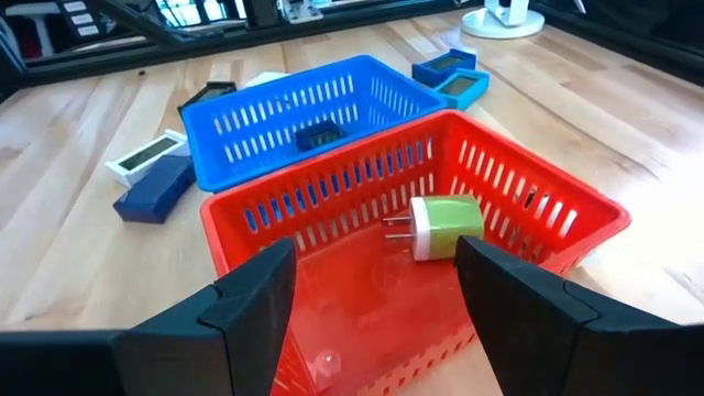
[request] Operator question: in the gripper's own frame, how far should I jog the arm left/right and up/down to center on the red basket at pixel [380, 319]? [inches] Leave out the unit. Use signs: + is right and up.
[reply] (0.2, -2.6)
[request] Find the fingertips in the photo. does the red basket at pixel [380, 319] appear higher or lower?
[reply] lower
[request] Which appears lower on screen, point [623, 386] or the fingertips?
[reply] point [623, 386]
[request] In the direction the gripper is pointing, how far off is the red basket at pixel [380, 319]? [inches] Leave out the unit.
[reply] 2.0
